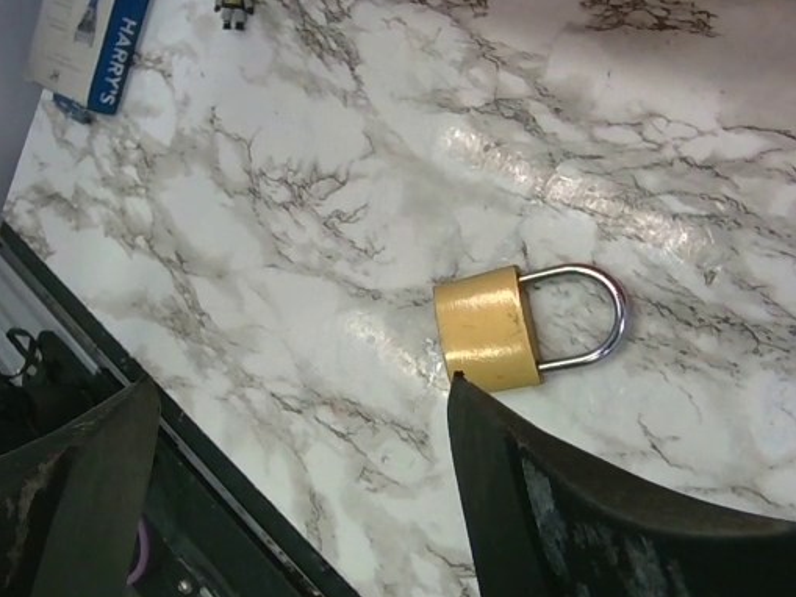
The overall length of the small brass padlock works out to 9.8 cm.
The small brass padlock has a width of 5.3 cm.
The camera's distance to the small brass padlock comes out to 33.9 cm.
